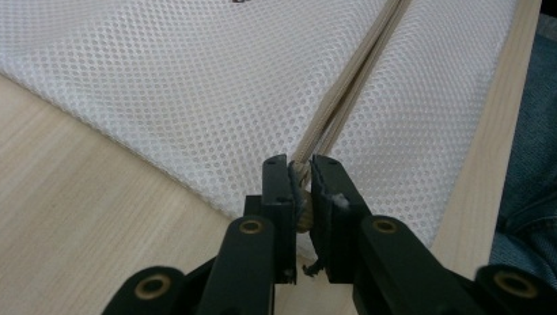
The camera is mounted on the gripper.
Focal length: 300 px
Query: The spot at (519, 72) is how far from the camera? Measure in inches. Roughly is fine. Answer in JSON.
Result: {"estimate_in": 8}
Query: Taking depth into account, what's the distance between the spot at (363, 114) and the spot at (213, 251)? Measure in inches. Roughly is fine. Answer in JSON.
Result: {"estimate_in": 4}
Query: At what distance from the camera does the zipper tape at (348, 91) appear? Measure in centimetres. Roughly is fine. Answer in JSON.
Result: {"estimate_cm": 15}
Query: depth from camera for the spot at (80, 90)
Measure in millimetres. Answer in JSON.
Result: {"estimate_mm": 152}
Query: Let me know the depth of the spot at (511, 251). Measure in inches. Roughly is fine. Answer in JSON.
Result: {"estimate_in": 9}
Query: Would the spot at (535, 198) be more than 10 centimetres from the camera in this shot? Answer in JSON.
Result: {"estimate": true}
